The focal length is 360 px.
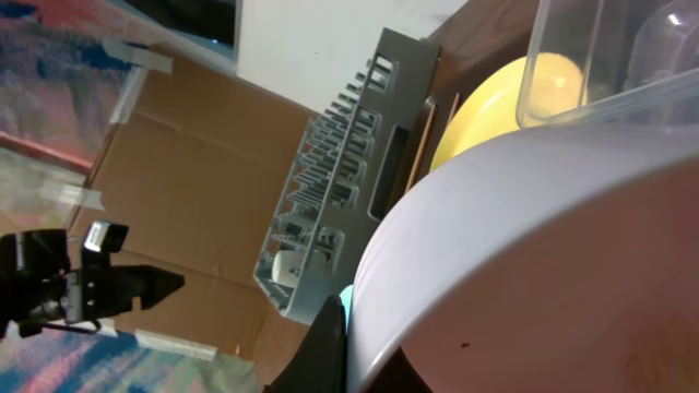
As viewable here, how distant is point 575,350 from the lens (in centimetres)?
12.1

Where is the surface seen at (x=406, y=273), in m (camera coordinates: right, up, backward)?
(0.012, -0.016, -0.071)

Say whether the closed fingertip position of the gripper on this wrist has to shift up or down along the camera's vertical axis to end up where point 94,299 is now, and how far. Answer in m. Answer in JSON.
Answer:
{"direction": "down", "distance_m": 0.092}

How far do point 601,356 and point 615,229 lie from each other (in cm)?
4.6

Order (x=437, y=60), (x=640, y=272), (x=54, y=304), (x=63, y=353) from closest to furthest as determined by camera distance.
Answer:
1. (x=640, y=272)
2. (x=54, y=304)
3. (x=437, y=60)
4. (x=63, y=353)

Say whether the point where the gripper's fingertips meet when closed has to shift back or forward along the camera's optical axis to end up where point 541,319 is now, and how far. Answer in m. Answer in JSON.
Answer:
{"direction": "forward", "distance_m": 0.026}

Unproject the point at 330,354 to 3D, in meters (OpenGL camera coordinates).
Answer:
(-0.003, -0.029, -0.063)

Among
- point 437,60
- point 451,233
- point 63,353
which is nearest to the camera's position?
point 451,233

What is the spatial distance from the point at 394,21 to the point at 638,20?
18.21 inches

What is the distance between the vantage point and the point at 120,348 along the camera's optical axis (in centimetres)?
97.9

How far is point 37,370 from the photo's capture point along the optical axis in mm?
919

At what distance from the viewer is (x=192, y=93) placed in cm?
107.5

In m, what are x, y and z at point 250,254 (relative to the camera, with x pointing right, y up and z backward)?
(-0.298, -0.188, -1.106)

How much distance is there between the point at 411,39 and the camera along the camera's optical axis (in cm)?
56.8

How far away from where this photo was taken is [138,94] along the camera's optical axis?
102.7 centimetres

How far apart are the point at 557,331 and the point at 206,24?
1024 millimetres

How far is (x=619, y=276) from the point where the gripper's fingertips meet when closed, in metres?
0.089

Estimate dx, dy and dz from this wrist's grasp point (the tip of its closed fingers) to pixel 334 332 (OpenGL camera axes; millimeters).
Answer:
(-2, 7, 23)

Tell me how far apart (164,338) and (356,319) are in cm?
114.5

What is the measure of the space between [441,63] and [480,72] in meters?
0.146

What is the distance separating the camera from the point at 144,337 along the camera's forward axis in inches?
39.33

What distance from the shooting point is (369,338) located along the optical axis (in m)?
0.067

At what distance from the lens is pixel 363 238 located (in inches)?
19.83

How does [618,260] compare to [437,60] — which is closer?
[618,260]

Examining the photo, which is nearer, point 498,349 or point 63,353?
point 498,349

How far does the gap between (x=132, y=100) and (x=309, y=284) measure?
0.883 metres
